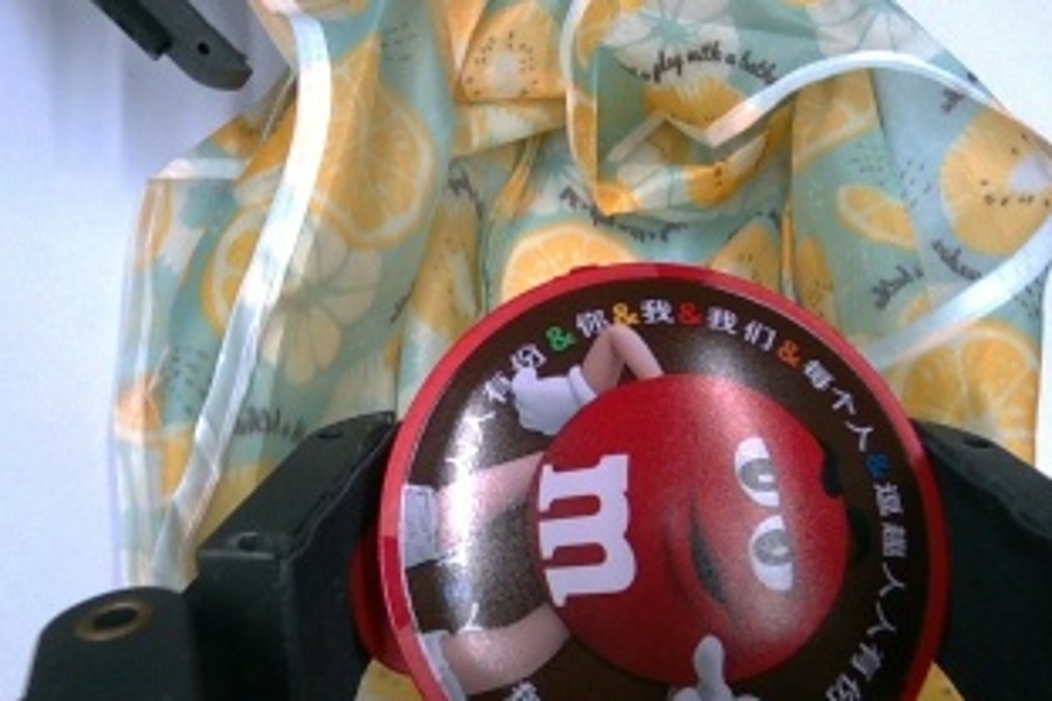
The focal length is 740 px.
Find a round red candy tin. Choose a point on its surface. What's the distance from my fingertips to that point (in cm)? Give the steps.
Where the fingertips would meet: at (626, 446), depth ≈ 11.2 cm
Round red candy tin: at (665, 544), depth ≈ 8.0 cm
Forward = object depth - fingertip depth = 8.0 - 11.2 = -3.2 cm
Right of the fingertips ≈ 0.2 cm
Down from the fingertips ≈ 0.9 cm
Distance = √(forward² + right² + down²) = √((-3.2)² + 0.2² + 0.9²) = 3.3 cm
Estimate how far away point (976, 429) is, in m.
0.156
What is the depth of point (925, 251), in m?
0.208
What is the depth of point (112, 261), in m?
0.226
